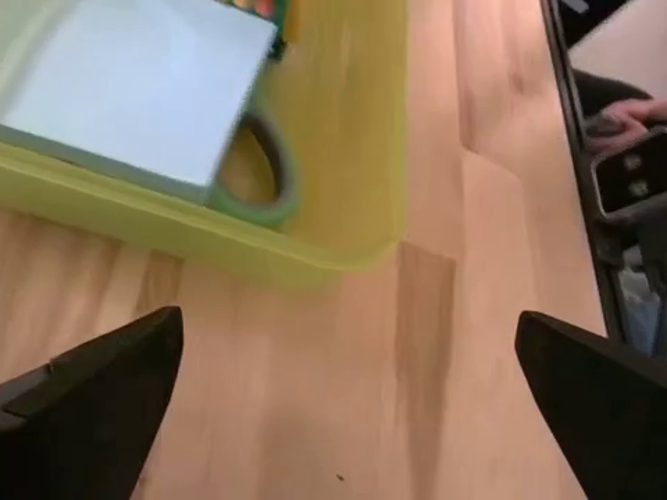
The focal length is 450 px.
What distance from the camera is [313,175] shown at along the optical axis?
181 millimetres

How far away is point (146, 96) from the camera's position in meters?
0.127

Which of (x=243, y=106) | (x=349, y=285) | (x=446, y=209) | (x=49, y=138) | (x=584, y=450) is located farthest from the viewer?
(x=446, y=209)

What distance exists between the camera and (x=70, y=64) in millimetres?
124

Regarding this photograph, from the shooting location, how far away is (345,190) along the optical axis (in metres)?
0.178

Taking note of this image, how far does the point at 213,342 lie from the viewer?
13.8cm

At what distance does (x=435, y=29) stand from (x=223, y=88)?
0.606 ft

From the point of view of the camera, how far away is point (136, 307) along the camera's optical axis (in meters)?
0.131

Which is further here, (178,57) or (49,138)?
(178,57)

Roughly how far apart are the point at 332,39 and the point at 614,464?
202mm

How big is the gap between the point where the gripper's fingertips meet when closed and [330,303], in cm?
5.4

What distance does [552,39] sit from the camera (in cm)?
34.3

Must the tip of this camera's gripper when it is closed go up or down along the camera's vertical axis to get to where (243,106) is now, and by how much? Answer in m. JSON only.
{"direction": "up", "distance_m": 0.063}

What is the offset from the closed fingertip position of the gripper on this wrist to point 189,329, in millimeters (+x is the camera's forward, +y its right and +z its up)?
(27, -51, -4)

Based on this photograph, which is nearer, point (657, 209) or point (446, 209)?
point (446, 209)

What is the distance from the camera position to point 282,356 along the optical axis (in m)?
0.147

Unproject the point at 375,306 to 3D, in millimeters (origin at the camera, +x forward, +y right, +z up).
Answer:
(172, 16, -22)

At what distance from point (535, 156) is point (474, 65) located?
0.218 feet

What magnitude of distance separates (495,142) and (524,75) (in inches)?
3.25

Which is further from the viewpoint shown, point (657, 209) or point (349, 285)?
point (657, 209)

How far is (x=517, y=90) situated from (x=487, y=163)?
0.081m

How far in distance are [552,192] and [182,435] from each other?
0.234 m

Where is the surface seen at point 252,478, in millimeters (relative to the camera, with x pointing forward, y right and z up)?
(129, -24, -66)

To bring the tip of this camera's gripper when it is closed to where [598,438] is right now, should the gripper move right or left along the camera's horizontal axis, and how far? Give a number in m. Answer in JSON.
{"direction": "right", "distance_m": 0.042}

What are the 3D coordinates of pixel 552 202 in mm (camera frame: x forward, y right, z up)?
(259, 124, 27)

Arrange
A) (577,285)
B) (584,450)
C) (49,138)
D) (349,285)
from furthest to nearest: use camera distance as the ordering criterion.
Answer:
(577,285)
(349,285)
(49,138)
(584,450)

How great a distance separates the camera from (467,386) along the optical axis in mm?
178
